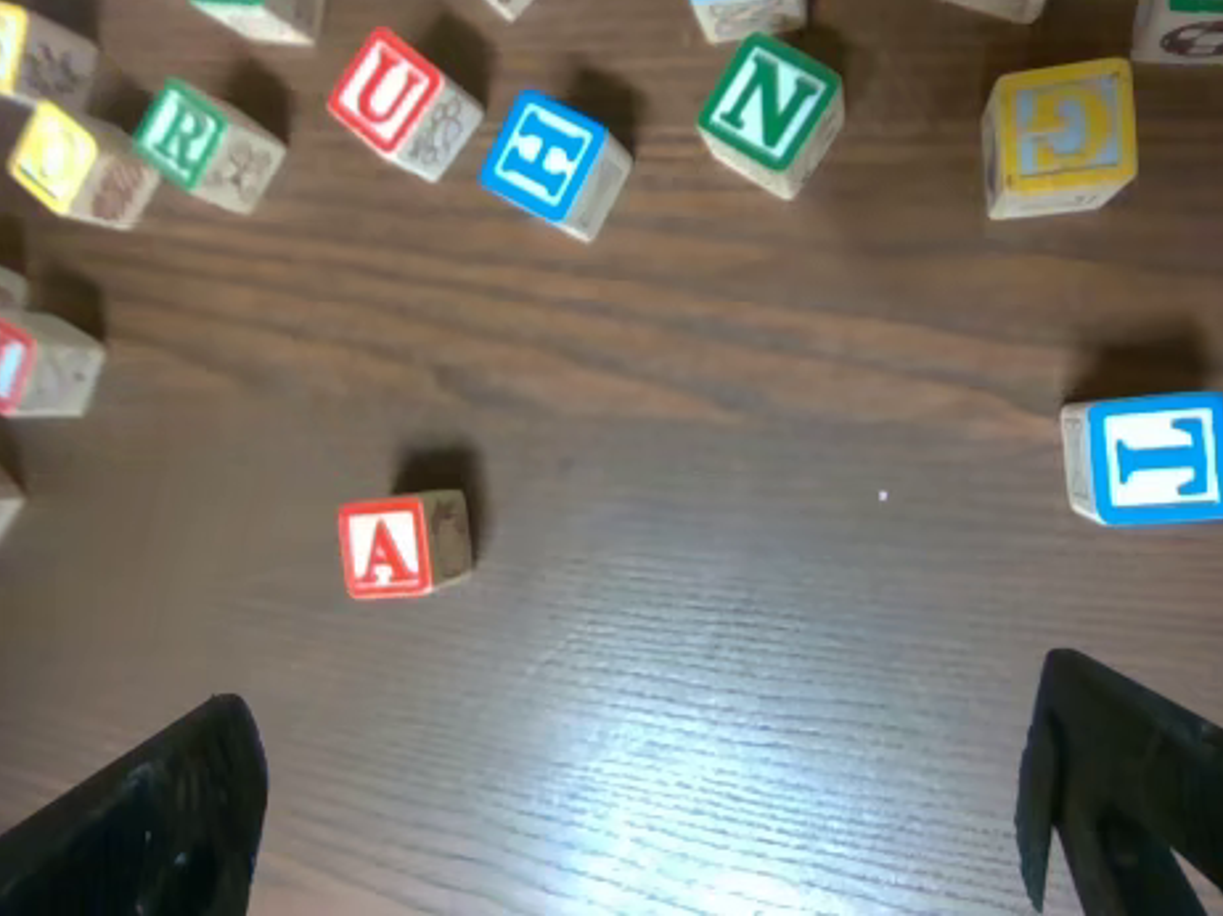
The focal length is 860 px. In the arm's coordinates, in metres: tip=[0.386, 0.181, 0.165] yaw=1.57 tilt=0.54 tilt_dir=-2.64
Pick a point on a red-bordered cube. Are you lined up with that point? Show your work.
Red-bordered cube: at (385, 533)
Going straight down, the gripper lands at: (779, 573)
Error right in the image ≈ -0.116 m
Error up in the image ≈ 0.011 m
Image right, in the arm's axes = (cos(yaw), sin(yaw)) = (cos(1.57), sin(1.57)) = (0.001, 1.000)
Image up, in the arm's axes = (-sin(yaw), cos(yaw)) = (-1.000, 0.001)
Move = error right * image right + error up * image up = -0.116 * (0.001, 1.000) + 0.011 * (-1.000, 0.001) = (-0.011, -0.116) m
New position = tip + move = (0.386, 0.181) + (-0.011, -0.116) = (0.375, 0.065) m
Distance to move = sqrt((-0.011)^2 + (-0.116)^2) = 0.117 m
Lined up (within 0.02 m)? 0.117 >= 0.02, so no
